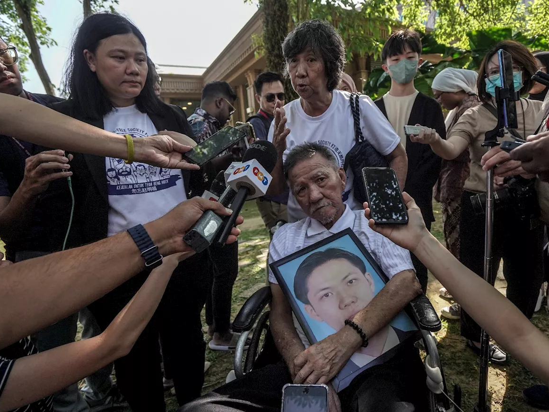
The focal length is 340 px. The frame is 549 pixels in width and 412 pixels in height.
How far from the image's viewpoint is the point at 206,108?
3540 millimetres

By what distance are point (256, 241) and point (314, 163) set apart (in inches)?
179

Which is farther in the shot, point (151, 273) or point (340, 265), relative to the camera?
point (340, 265)

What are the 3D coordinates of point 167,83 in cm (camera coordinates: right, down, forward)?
(-541, -620, 1722)

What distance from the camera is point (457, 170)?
308 cm

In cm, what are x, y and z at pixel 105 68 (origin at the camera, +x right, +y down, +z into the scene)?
(-88, -72, 178)

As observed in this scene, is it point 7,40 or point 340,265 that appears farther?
point 7,40

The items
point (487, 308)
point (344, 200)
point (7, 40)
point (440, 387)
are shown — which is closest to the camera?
point (487, 308)

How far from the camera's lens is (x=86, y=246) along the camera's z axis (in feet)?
3.38

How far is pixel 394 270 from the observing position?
179 cm

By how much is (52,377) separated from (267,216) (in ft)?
9.99

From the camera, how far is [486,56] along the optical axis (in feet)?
8.13

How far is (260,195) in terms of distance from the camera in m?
1.31

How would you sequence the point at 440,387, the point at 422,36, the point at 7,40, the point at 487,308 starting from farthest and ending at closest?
the point at 7,40, the point at 422,36, the point at 440,387, the point at 487,308

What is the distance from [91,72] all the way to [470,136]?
254cm

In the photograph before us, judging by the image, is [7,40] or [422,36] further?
[7,40]

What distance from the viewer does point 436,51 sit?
6.68m

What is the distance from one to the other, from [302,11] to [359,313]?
6300 mm

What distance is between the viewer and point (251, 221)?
27.9 feet

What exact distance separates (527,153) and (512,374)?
1.94m

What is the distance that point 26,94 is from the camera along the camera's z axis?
2.12 meters

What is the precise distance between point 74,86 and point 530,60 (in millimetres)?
2914

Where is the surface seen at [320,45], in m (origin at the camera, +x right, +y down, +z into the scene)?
(0.30, -1.05, 2.23)
